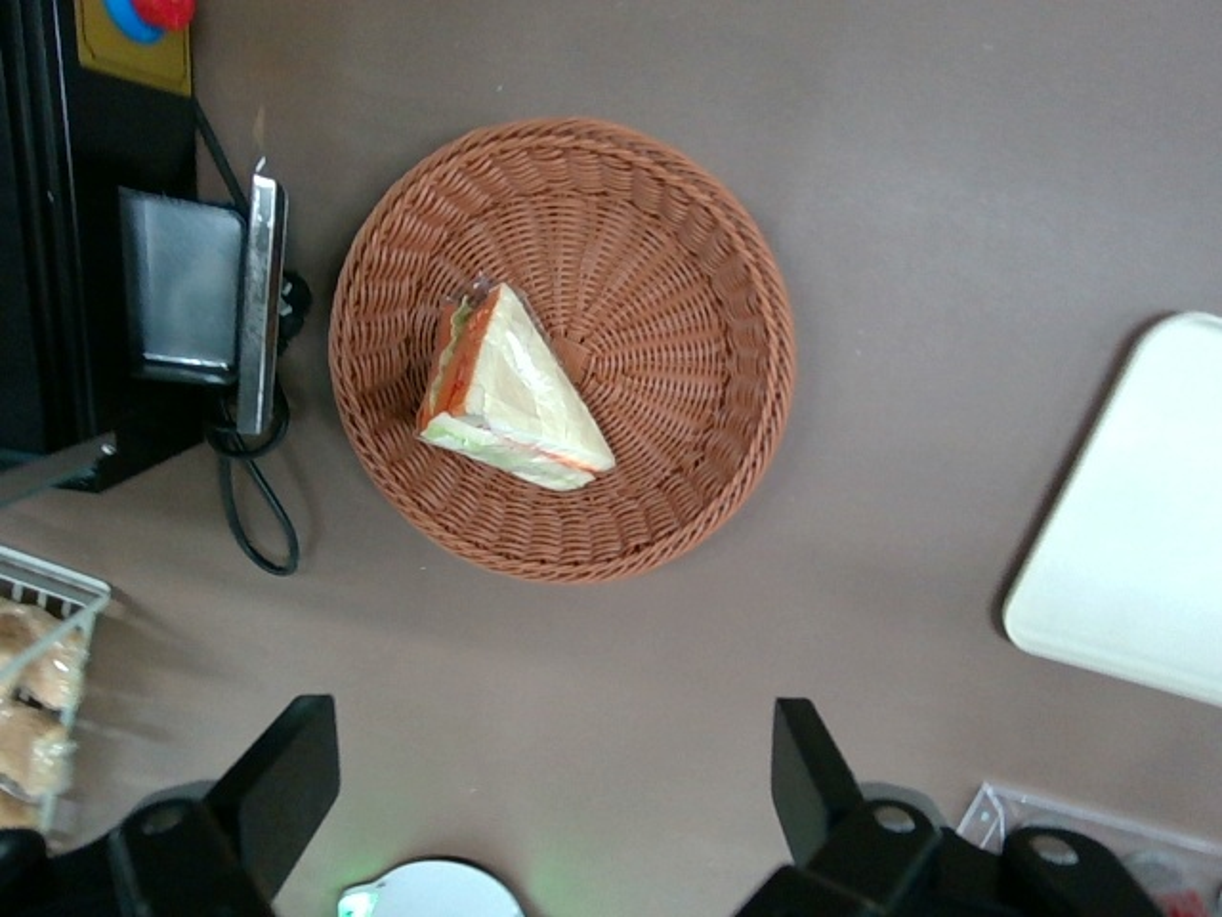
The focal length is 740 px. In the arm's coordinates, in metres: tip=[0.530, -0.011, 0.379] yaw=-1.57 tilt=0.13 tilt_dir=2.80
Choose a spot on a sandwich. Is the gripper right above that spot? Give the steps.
Sandwich: at (503, 405)
Where the gripper would land: (618, 395)
Gap right in the picture ≈ -0.061 m
Gap up in the picture ≈ 0.012 m
Picture right, in the arm's axes = (cos(yaw), sin(yaw)) = (cos(-1.57), sin(-1.57)) = (0.001, -1.000)
Picture up, in the arm's axes = (-sin(yaw), cos(yaw)) = (1.000, 0.001)
Move = gap right × picture right + gap up × picture up = -0.061 × (0.001, -1.000) + 0.012 × (1.000, 0.001) = (0.012, 0.061) m
Target = tip + move = (0.530, -0.011) + (0.012, 0.061) = (0.542, 0.050) m
Length of the move = √(0.012² + 0.061²) = 0.062 m
Lined up (within 0.02 m)? 0.062 ≥ 0.02, so no
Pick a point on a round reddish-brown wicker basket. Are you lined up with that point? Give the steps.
Round reddish-brown wicker basket: at (646, 272)
Where the gripper would land: (618, 395)
Gap right in the picture ≈ 0.019 m
Gap up in the picture ≈ 0.082 m
Picture right, in the arm's axes = (cos(yaw), sin(yaw)) = (cos(-1.57), sin(-1.57)) = (0.001, -1.000)
Picture up, in the arm's axes = (-sin(yaw), cos(yaw)) = (1.000, 0.001)
Move = gap right × picture right + gap up × picture up = 0.019 × (0.001, -1.000) + 0.082 × (1.000, 0.001) = (0.082, -0.019) m
Target = tip + move = (0.530, -0.011) + (0.082, -0.019) = (0.612, -0.030) m
Length of the move = √(0.082² + (-0.019)²) = 0.084 m
Lined up (within 0.02 m)? 0.084 ≥ 0.02, so no
